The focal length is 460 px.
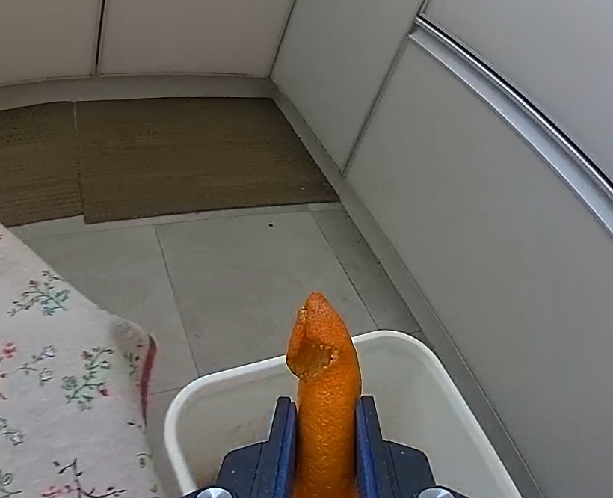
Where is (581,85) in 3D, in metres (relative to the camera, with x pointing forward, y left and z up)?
(0.418, -0.296, 0.188)

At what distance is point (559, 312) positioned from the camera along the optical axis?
0.473 meters

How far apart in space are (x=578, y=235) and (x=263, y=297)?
0.461 metres

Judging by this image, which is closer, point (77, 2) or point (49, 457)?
point (49, 457)

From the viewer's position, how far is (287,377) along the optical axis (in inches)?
13.04

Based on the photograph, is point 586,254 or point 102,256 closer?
point 586,254

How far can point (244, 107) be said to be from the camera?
3.548 feet

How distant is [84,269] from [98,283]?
0.117 feet

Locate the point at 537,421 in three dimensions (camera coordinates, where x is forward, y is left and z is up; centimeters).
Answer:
(50.4, -29.3, -21.3)

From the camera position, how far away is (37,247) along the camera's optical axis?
642 millimetres

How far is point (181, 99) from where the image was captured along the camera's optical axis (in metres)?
1.030

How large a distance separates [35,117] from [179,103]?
1.096ft

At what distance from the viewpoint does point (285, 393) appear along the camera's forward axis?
339 mm

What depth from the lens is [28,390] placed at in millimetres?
250

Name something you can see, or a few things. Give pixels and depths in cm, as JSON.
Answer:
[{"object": "woven mat", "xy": [179, 162], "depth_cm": 87.2}, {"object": "white trash bin", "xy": [208, 401], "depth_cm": 29.6}]

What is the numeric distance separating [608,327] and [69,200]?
814 millimetres

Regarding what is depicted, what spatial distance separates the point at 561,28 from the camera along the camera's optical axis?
42.6 centimetres

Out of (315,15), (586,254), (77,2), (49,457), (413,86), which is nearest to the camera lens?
(49,457)
